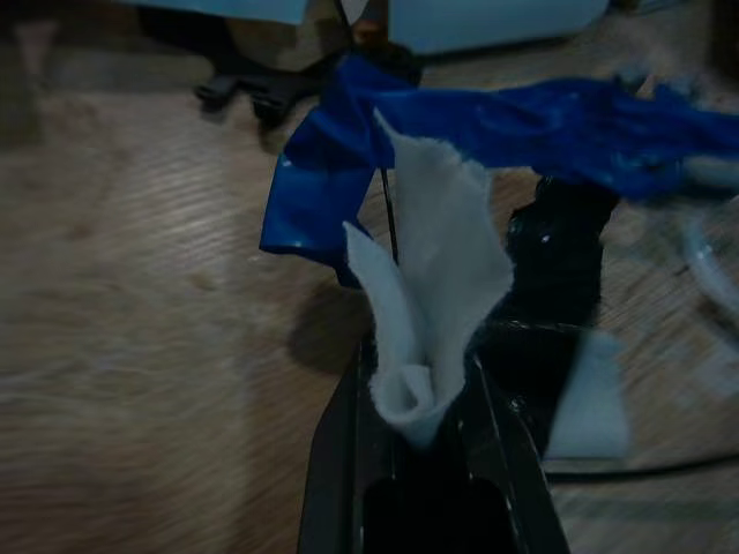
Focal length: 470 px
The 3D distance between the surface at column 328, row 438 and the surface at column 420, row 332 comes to 2 centimeters.
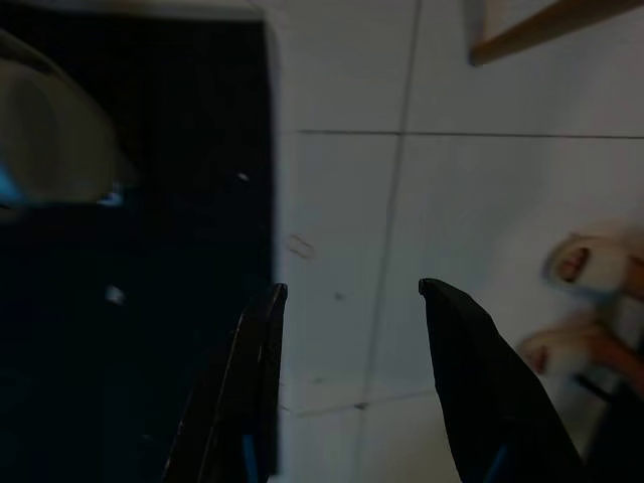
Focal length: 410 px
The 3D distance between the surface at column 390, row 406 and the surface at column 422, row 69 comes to 59 centimeters.
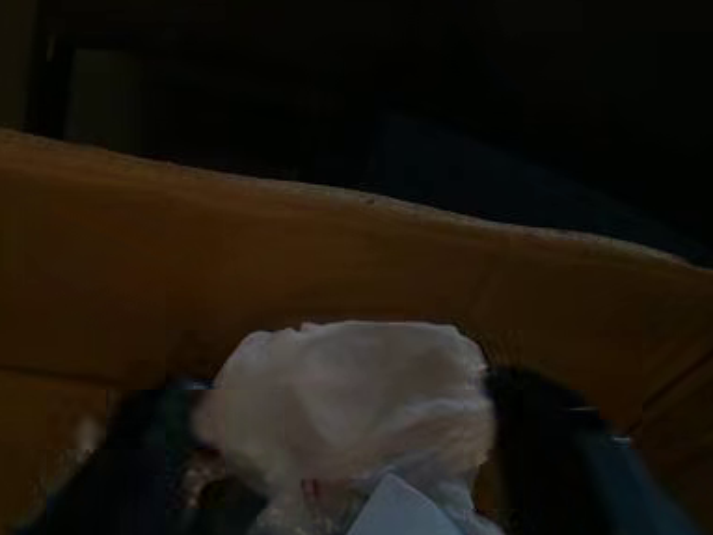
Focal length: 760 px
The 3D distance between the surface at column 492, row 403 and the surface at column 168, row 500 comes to 4 centimeters.
